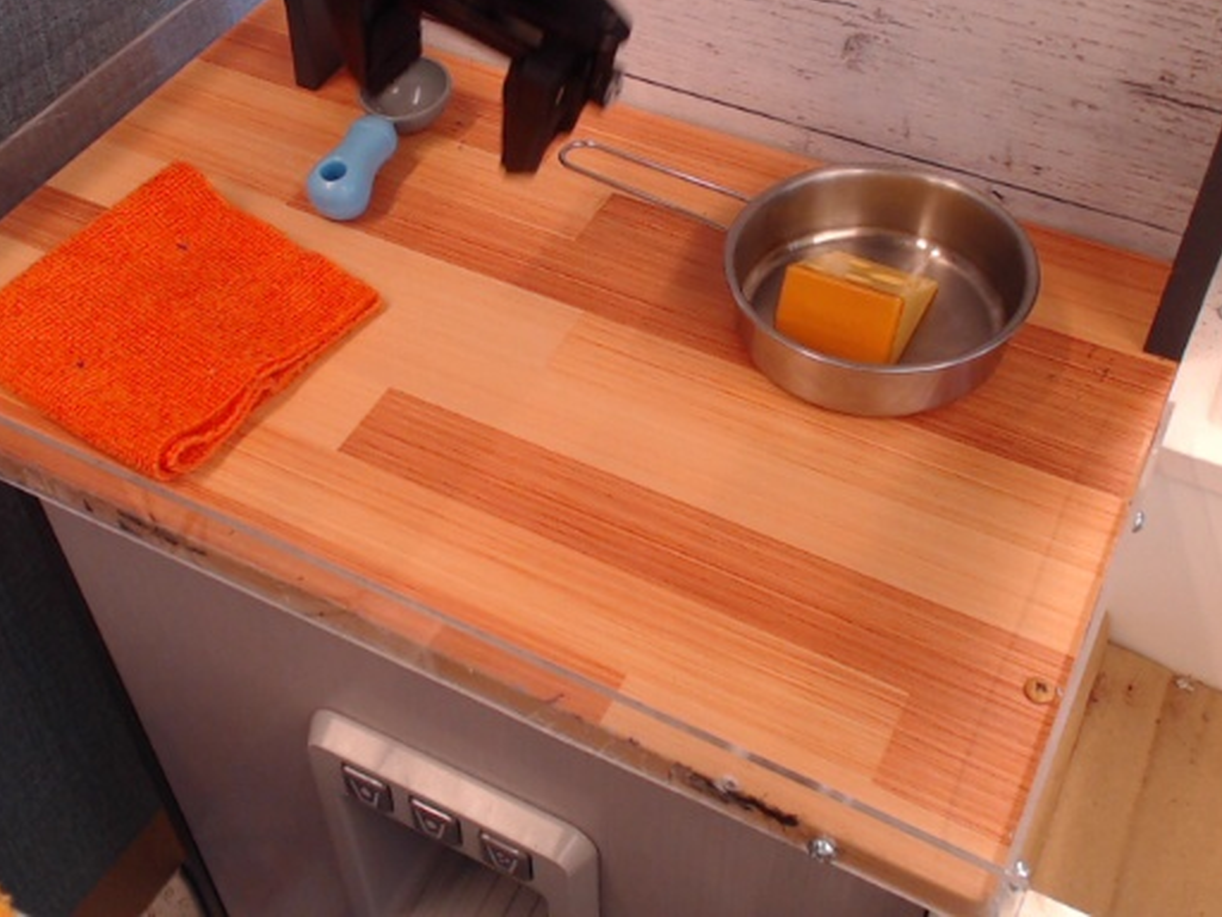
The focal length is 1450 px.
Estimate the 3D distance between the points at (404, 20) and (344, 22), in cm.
2.5
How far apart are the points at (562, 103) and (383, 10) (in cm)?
6.7
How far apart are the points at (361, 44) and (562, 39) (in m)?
0.068
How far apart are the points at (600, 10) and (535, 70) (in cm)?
2.4
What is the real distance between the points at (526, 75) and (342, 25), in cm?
6.6
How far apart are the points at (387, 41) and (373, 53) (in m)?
0.007
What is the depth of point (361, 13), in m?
0.415
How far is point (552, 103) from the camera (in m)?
0.399
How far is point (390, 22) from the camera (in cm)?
43.4
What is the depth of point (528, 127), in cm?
40.8
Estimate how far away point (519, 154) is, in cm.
42.1
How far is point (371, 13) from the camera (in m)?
0.420
